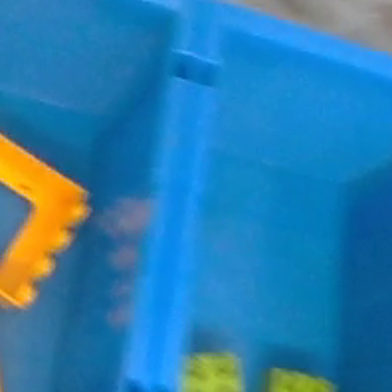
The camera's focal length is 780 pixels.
Query: Looking at this photo, would you say the blue bin @ (x=137, y=262) is nearer to the camera than pixel (x=94, y=185)?
Result: yes
Query: What's the camera depth reading for pixel (x=191, y=258)? A rough figure will do. Use a full sentence.
Result: Relative to the camera, pixel (x=191, y=258) sits at a depth of 30 cm.
Query: Depth check: which is nearer the camera, pixel (x=246, y=307) or pixel (x=193, y=147)? Use a full sentence.
Result: Checking pixel (x=246, y=307) against pixel (x=193, y=147), the one with less depth is pixel (x=193, y=147).
Query: how far away is pixel (x=303, y=214) from the camera in this shot
A rough figure will do. Use a full sentence.
Result: Seen from the camera, pixel (x=303, y=214) lies at a depth of 45 cm.
Query: Depth of pixel (x=252, y=149) from the viewer? A rough figure will do. Use a full sentence.
Result: Along the camera's viewing axis, pixel (x=252, y=149) is 44 cm out.
Query: I'm wondering how far the blue bin @ (x=137, y=262) is from pixel (x=325, y=99). A rough figure will do. Use a full sentence.
Result: Pixel (x=325, y=99) and the blue bin @ (x=137, y=262) are 14 cm apart.
